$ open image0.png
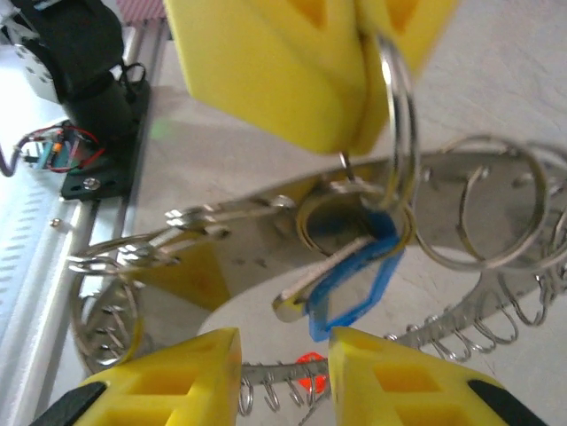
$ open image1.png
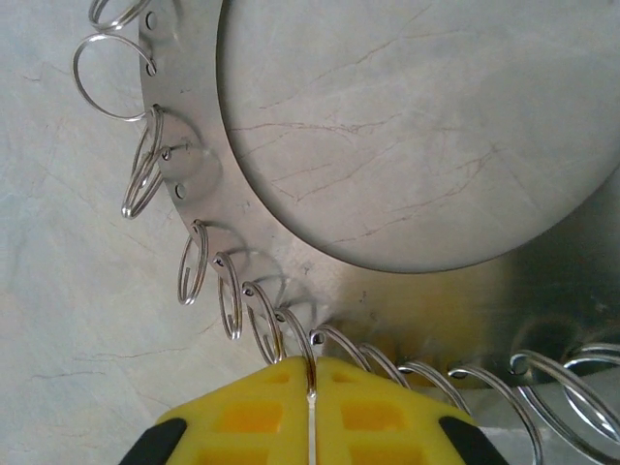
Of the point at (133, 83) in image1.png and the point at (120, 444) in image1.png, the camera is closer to the point at (133, 83) in image1.png.
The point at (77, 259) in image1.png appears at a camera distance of 15cm.
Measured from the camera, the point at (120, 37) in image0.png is 32cm away.
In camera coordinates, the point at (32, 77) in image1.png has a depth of 13cm.
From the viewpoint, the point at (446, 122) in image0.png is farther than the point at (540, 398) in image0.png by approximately 16cm.
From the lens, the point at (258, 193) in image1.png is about 10cm away.
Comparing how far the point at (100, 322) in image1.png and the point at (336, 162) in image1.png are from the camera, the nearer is the point at (336, 162) in image1.png.
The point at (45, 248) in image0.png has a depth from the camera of 31cm.
